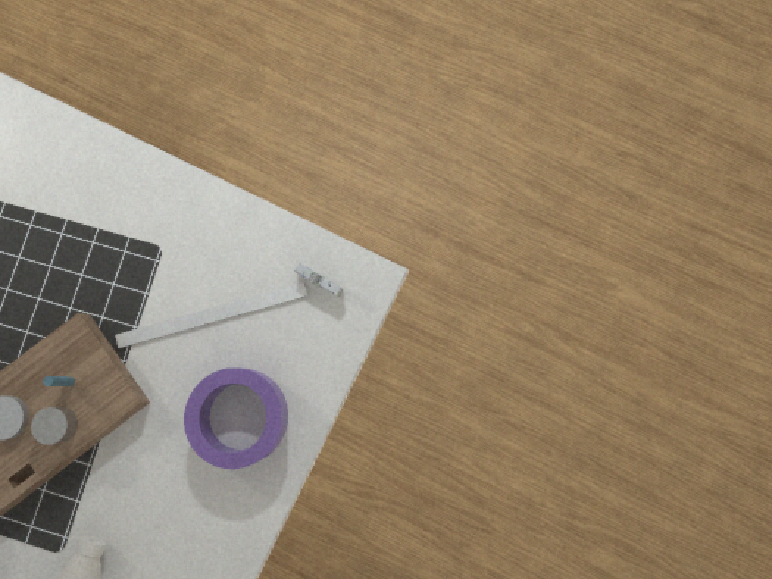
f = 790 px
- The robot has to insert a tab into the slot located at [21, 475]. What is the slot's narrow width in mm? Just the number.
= 13
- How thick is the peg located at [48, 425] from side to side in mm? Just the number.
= 41
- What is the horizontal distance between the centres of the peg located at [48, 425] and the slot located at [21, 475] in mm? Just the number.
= 70
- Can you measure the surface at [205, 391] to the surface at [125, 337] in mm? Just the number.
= 134
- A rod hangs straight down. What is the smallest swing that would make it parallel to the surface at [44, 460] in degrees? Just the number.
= 90
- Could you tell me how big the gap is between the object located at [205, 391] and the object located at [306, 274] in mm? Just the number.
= 122
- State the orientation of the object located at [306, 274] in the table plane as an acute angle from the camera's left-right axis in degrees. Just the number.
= 30
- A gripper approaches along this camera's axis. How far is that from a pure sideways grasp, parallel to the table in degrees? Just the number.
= 83
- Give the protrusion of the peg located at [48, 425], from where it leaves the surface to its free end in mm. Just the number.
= 29
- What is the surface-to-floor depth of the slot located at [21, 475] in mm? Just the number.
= 24
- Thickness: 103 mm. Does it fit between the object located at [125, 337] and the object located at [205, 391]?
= No
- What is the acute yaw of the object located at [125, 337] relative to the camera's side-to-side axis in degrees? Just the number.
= 15
